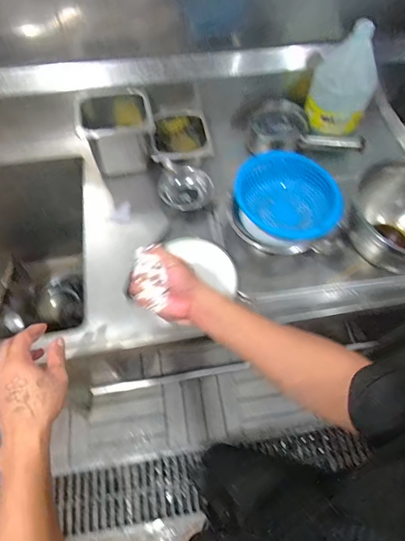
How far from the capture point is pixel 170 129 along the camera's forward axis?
3.057ft

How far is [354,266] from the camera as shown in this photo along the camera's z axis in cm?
80.7

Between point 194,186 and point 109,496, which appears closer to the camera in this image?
point 194,186

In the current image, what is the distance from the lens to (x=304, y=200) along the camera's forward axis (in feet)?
2.57

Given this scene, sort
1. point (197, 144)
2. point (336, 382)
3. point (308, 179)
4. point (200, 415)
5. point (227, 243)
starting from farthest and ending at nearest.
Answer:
point (200, 415) → point (197, 144) → point (227, 243) → point (308, 179) → point (336, 382)

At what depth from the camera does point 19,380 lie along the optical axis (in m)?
0.41

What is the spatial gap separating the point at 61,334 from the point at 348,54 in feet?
2.82

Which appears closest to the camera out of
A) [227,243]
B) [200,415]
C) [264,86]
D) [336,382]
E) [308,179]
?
[336,382]

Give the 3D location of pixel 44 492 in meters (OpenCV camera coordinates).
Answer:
(-0.163, 0.228, 0.355)

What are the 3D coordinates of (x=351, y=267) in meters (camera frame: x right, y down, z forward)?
(0.350, -0.007, 0.811)

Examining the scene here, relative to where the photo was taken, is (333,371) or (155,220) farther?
(155,220)

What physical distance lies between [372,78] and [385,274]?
0.44 meters

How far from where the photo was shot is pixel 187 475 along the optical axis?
1291 mm

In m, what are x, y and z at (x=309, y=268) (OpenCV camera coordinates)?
(0.250, -0.006, 0.809)

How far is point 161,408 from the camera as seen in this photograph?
1382 mm

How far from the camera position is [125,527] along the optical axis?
1.22 meters

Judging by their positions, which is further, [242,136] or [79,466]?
[79,466]

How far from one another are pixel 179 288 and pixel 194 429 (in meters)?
1.04

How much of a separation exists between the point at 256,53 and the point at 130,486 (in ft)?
5.22

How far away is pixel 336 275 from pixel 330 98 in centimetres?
43.4

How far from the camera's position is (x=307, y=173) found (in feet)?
2.50

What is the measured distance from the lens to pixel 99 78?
86.5 centimetres

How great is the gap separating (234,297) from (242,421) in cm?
84.9
